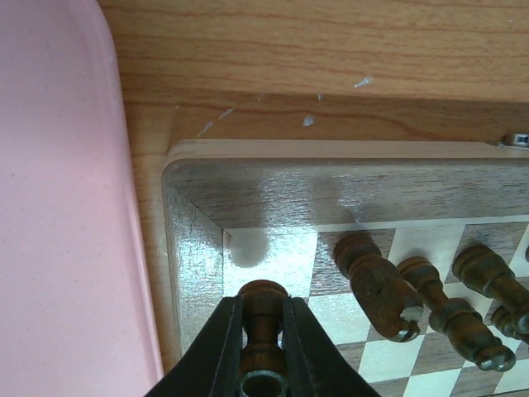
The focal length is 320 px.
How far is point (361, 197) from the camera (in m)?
0.11
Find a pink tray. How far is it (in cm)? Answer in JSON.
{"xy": [78, 332], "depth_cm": 14.2}
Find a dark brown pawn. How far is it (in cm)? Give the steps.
Position in the image: (455, 318)
Edges: (438, 331), (468, 303)
Apparent size = sqrt((468 - 438)^2 + (331 - 303)^2) = 41 px
Real size: about 1.4 cm
Distance = focal length * real size / apparent size = 320 * 1.4 / 41 = 10.9 cm
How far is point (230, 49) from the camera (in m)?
0.10
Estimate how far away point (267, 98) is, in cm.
11.5
